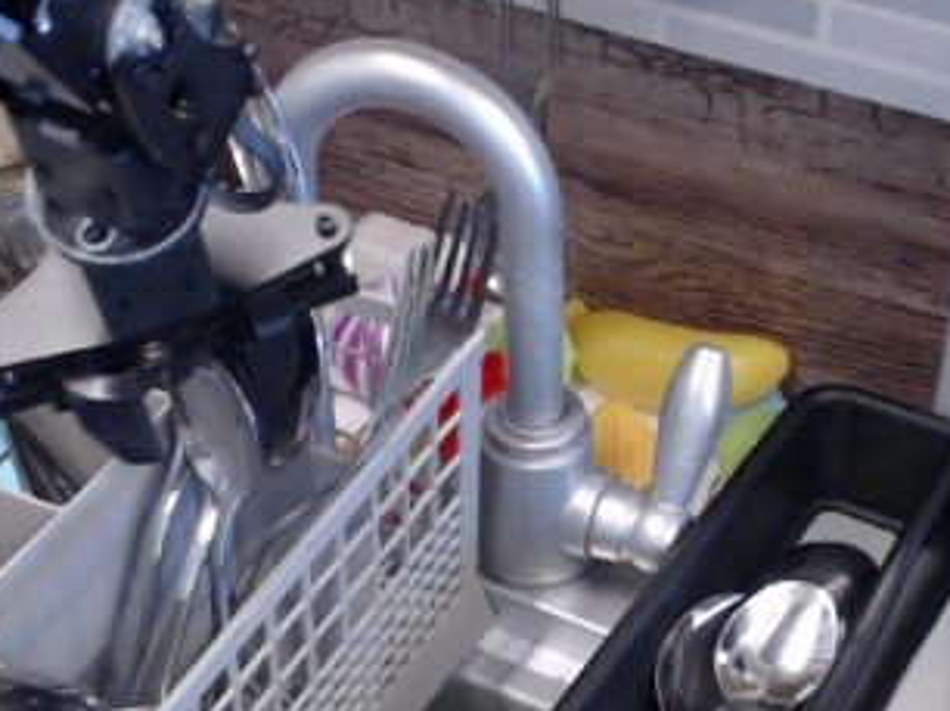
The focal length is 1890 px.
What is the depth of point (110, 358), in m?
0.483
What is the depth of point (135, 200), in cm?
40.9
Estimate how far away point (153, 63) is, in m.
0.372
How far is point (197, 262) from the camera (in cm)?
44.9
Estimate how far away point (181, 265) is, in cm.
44.7
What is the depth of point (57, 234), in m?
0.423
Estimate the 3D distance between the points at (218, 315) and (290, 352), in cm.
2.1
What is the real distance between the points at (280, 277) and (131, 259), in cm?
6.5
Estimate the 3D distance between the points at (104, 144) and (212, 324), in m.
0.099
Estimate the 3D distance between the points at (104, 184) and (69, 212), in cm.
2.1
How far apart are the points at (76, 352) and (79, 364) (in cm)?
1.2
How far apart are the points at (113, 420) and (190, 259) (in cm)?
6.3
